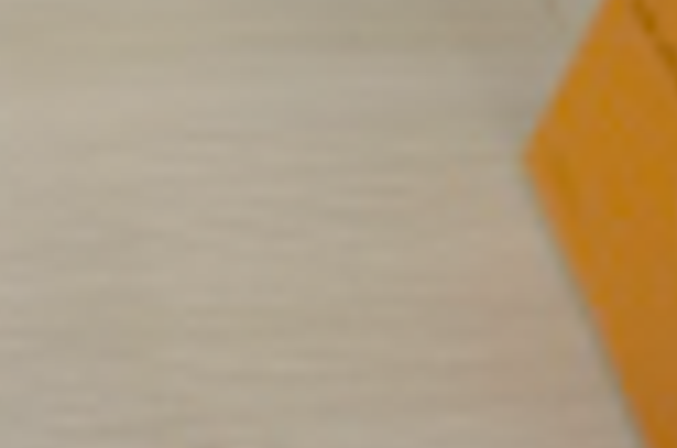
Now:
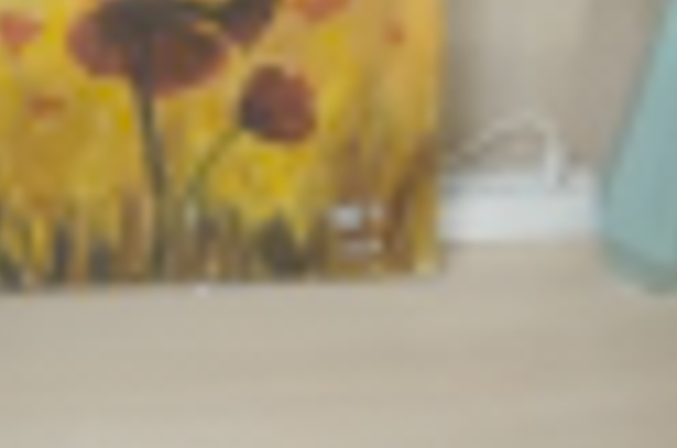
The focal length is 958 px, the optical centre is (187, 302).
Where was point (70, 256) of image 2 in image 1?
out of view
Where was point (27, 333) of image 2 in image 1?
out of view
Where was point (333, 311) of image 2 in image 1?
out of view
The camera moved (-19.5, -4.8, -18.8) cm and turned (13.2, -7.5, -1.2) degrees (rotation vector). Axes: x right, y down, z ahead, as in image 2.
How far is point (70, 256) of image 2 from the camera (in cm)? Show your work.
Match in image 1: out of view, so can't triangulate
Estimated depth: about 58.3 cm
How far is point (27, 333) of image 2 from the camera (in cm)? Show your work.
Match in image 1: out of view, so can't triangulate
Estimated depth: about 57.6 cm
